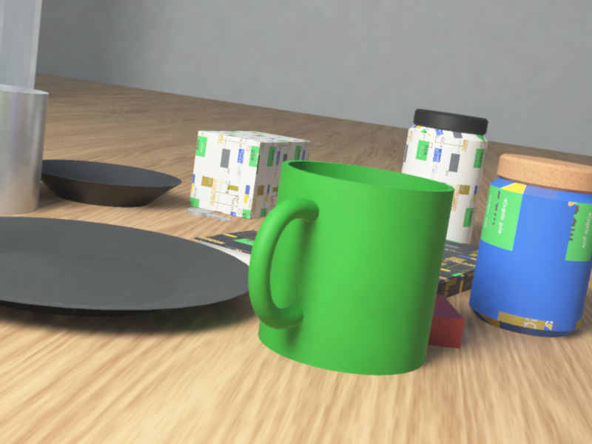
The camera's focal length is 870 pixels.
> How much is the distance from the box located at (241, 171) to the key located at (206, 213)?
52mm
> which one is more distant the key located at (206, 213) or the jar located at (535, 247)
the key
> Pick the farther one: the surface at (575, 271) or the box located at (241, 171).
the box located at (241, 171)
